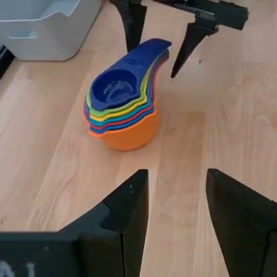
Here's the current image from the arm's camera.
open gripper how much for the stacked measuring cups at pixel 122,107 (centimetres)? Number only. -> 7.1
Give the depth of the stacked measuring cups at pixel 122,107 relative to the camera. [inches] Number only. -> 10.1
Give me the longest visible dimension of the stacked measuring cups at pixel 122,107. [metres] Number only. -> 0.117
